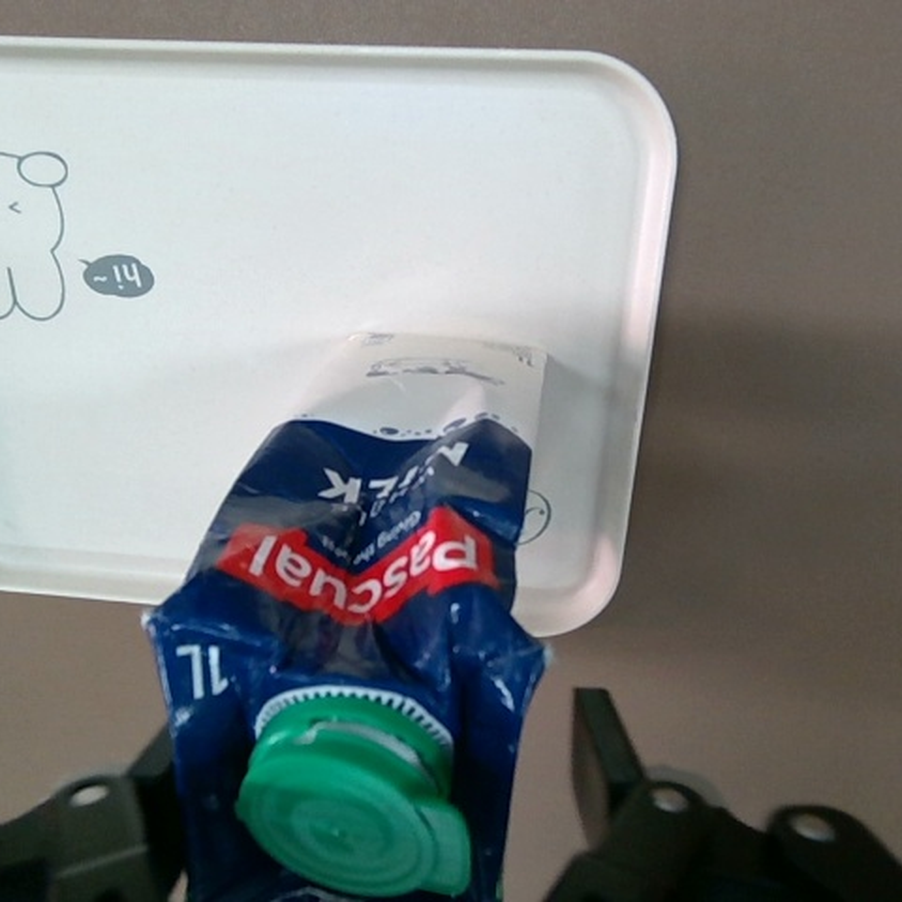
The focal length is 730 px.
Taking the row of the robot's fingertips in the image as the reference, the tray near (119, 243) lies above it.
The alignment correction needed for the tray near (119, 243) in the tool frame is 11.7 centimeters to the left and 12.6 centimeters up.
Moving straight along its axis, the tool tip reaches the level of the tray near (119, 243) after 12.9 centimeters.
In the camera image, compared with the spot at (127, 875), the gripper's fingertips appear higher.
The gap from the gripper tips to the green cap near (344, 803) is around 6.2 centimeters.
